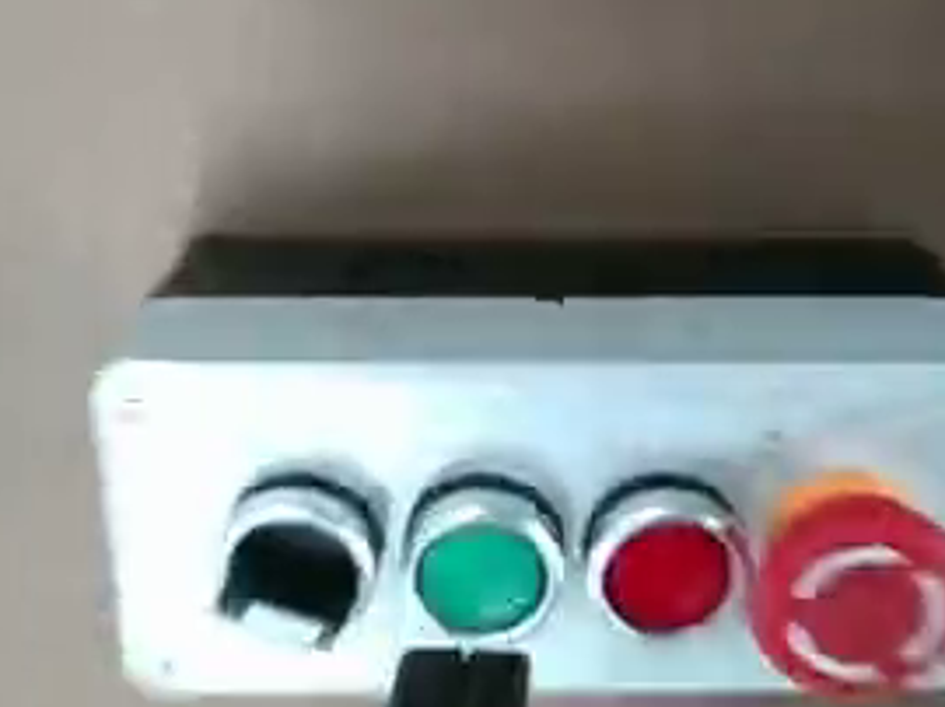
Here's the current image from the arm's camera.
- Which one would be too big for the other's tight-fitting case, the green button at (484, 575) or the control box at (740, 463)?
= the control box
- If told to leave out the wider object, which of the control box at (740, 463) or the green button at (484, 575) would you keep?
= the green button
